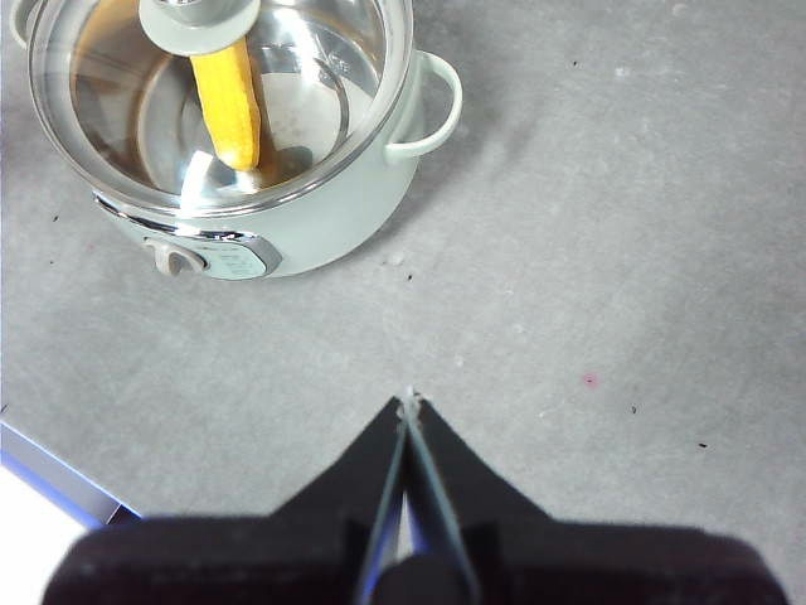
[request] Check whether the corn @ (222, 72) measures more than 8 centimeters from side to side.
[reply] No.
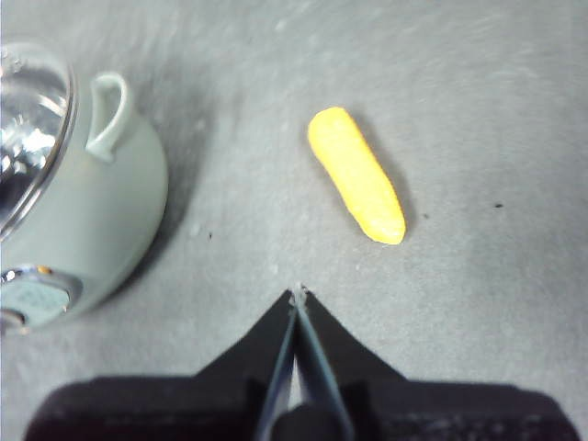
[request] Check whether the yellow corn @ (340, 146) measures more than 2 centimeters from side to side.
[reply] Yes.
